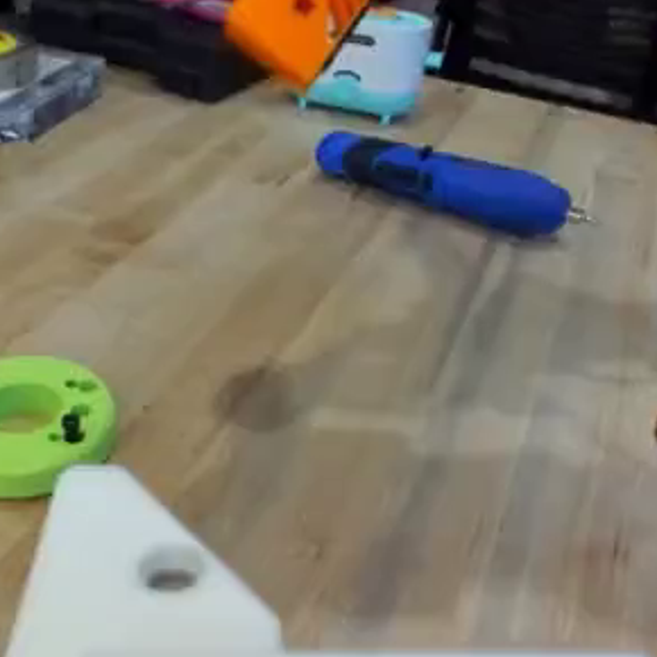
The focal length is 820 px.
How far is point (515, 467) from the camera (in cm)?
42.5
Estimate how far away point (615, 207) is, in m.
0.70
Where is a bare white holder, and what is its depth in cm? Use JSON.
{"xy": [130, 599], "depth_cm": 12.9}
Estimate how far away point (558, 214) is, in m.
0.62
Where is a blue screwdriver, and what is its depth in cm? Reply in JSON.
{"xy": [445, 184], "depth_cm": 63.7}
